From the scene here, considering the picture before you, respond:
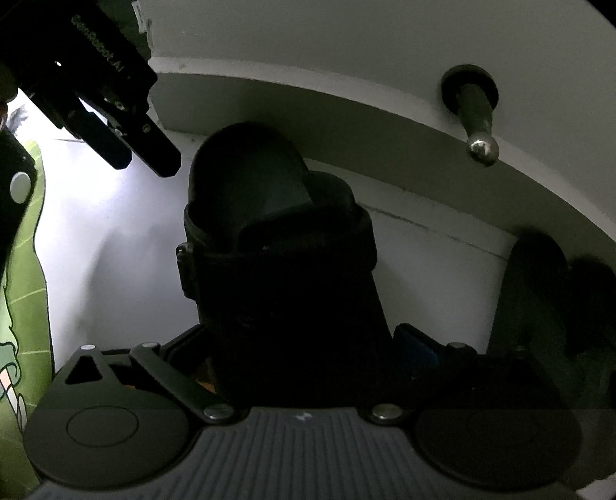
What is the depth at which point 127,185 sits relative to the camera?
24.0 centimetres

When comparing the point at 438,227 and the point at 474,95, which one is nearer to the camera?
the point at 474,95

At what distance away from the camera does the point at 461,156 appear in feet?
0.61

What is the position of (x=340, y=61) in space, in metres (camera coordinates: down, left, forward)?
(-0.140, -0.021, 0.164)

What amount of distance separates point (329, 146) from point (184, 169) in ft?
0.46

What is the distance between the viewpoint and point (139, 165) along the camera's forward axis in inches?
9.81

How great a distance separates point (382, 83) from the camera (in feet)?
0.55

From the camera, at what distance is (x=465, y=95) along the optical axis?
14.0 cm

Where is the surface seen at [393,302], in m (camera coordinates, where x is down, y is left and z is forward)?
(0.032, -0.064, 0.215)

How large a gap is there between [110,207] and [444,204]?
0.33m

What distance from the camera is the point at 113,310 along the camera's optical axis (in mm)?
197

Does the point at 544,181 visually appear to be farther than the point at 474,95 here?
Yes

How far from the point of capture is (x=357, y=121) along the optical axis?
196 millimetres

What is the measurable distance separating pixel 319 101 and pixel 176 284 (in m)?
0.18

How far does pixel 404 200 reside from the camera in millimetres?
249

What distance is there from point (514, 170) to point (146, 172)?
1.101ft

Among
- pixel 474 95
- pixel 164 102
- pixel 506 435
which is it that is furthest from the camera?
pixel 164 102

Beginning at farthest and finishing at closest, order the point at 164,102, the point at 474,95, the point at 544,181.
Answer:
the point at 164,102 → the point at 544,181 → the point at 474,95

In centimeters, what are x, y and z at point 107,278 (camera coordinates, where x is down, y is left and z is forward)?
(1.4, 17.9, 20.6)

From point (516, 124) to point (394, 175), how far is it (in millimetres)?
119

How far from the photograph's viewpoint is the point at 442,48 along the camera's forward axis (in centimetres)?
12.9

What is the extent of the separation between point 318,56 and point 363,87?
39mm
